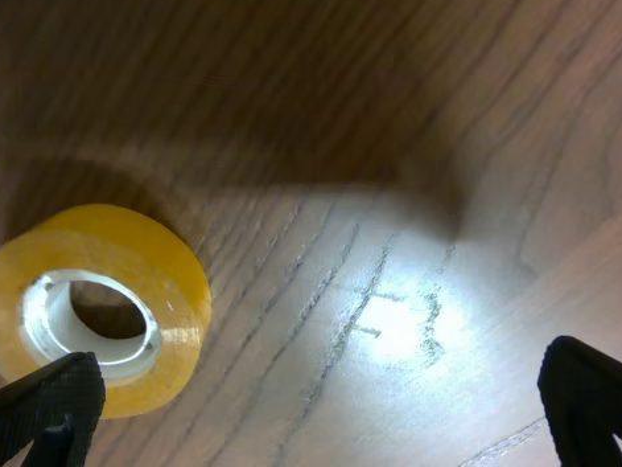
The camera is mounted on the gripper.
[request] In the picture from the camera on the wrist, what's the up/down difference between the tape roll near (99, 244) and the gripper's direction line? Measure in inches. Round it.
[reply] up by 1in
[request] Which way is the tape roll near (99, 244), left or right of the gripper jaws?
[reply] left
